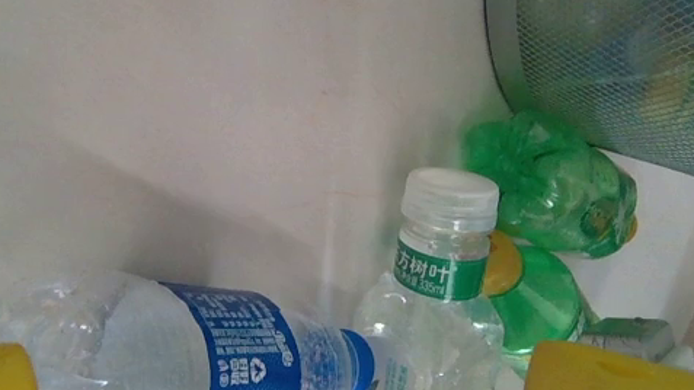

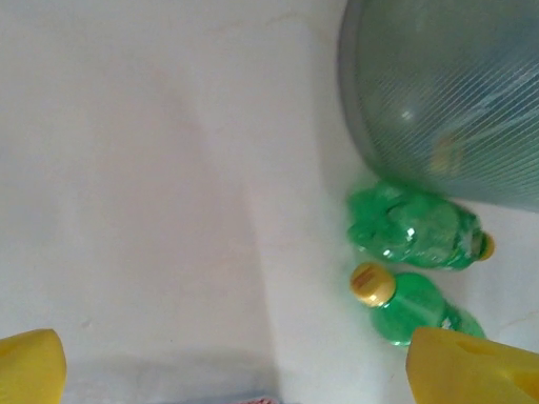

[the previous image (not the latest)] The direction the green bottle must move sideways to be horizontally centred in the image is left.
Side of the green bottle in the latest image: right.
